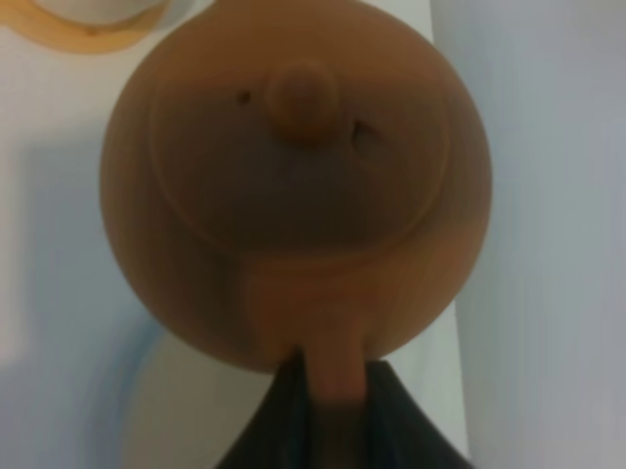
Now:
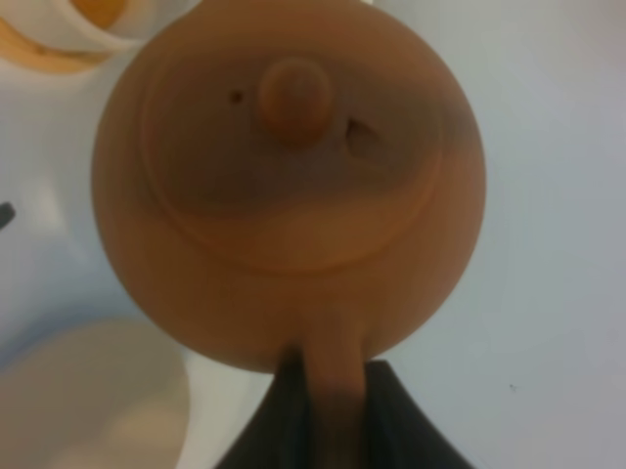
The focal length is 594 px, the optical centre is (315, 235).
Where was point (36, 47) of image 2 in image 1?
[86, 29]
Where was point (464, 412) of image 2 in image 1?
out of view
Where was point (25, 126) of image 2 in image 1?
[102, 110]
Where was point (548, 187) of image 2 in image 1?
out of view
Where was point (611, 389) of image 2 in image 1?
out of view
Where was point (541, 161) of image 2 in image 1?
out of view
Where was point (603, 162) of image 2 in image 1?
out of view
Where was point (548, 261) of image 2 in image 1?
out of view
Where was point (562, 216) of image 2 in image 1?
out of view
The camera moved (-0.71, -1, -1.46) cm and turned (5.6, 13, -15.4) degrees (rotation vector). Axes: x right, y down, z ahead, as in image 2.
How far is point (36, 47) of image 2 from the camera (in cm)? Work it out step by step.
Same point in image 1: (86, 29)
Lens distortion: small
With the camera's turn undone = (86, 29) rotated by (-5.6, -13, 15.4) degrees = (-9, -2)
Parallax in y = -2 − 47 = -49 px
Pixels from centre = -2 − 235 = -237 px
Depth = (focal length × move down − pixels from centre × move ahead) / parallax = (594 × (-1) − (-237) × (-1.46)) / (-49) = (-594 − 346.02) / (-49) = -940.02 / (-49) = 19.2 cm
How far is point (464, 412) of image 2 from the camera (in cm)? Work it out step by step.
Same point in image 1: out of view, so can't triangulate
Estimated depth ≈ 35.1 cm
